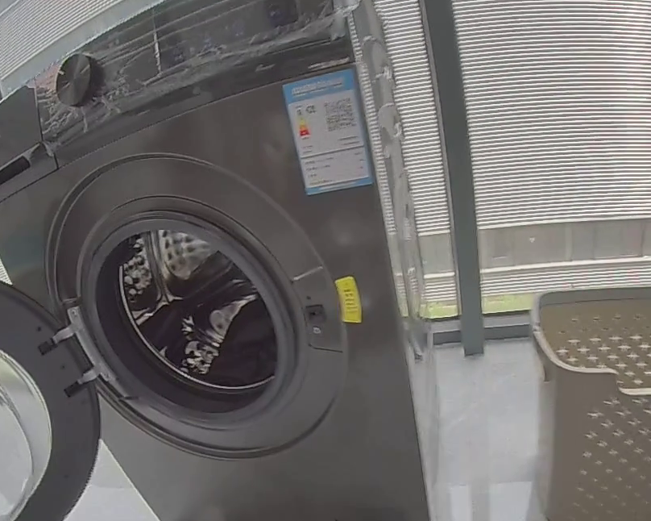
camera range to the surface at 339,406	53 cm
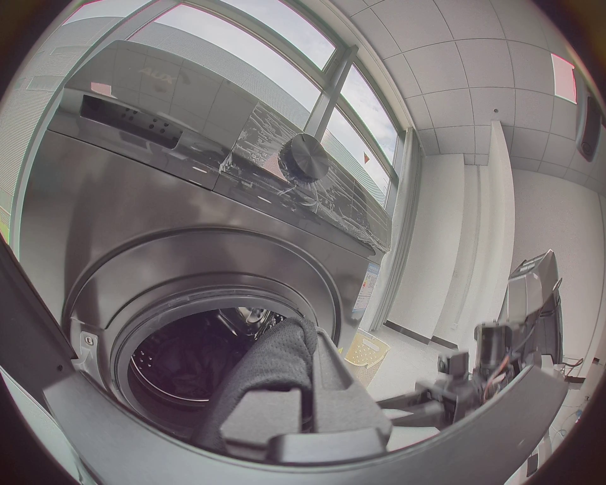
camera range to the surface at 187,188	12 cm
